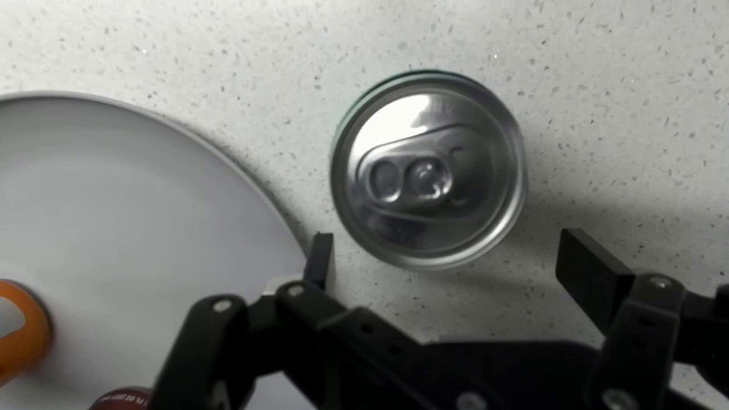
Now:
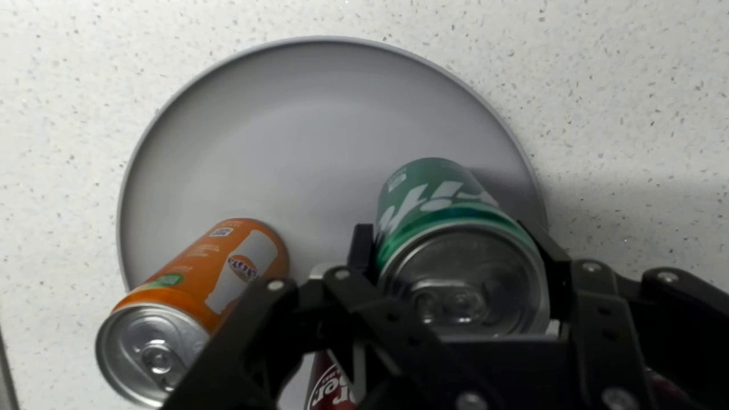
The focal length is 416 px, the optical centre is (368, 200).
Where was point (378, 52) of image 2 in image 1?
[128, 112]
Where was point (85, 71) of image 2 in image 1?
out of view
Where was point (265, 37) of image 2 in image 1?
[20, 86]
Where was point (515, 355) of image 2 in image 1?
on the gripper
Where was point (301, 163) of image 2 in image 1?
[64, 223]
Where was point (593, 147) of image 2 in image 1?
hidden
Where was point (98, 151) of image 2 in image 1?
out of view
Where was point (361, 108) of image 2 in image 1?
[125, 169]
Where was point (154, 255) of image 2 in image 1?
out of view
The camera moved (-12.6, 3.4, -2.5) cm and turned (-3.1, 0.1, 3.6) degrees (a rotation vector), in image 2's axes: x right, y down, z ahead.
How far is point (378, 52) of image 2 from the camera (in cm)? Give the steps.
In image 1: (128, 112)
Lens distortion: small
Corrected for the turn = (128, 112) rotated by (3.1, -0.1, -3.6) degrees = (118, 104)
Disparity in x = 118 − 378 = -260 px
Pixels from centre = 118 − 368 = -250 px
Depth = (focal length × move right − pixels from centre × move ahead) / disparity = (416 × (-12.6) − (-250) × (-2.5)) / (-260) = (-5241.6 − 625) / (-260) = -5866.6 / (-260) = 22.6 cm
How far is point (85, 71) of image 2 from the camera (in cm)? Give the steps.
In image 1: out of view, so can't triangulate
Depth ≈ 24.6 cm
